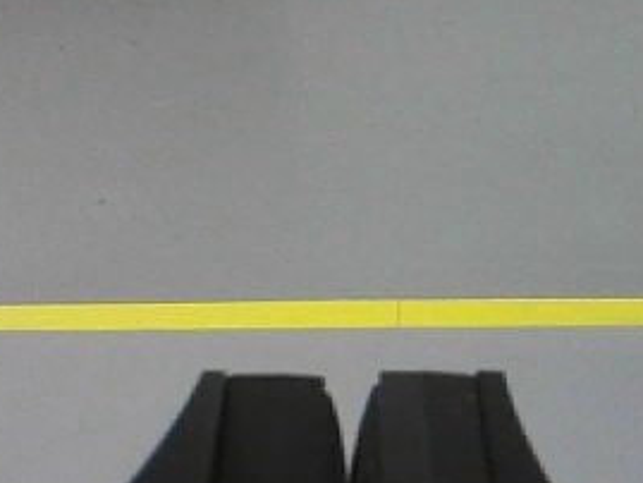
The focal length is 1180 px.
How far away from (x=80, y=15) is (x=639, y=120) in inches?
42.85

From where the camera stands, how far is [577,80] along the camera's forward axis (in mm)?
1938

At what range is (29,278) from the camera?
1606 millimetres

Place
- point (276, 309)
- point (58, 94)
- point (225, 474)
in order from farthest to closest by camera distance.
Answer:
point (58, 94) > point (276, 309) > point (225, 474)

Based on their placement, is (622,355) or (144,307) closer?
(622,355)

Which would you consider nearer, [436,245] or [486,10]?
[436,245]

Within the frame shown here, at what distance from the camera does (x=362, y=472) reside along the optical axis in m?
0.12

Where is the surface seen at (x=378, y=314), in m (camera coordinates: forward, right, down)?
(1.493, 0.072, 0.091)

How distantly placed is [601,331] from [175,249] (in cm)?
58.2

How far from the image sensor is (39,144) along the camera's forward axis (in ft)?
6.19

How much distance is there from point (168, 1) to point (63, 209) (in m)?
0.71

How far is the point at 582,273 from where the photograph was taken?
5.015ft

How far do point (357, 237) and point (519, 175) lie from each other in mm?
275

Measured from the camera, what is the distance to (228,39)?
7.052ft

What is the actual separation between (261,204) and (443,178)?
10.59 inches

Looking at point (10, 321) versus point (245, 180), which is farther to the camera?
point (245, 180)

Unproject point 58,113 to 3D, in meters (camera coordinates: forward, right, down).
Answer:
(1.963, -0.435, -0.213)

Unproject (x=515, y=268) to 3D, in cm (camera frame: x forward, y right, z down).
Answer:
(154.8, 25.3, 3.6)

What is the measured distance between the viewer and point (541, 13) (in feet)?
7.05

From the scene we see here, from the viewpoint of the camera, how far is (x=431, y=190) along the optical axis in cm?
170.8

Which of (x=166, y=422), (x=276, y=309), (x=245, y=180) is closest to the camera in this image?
(x=166, y=422)

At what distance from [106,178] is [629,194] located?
0.77m

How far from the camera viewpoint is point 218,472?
0.12 m
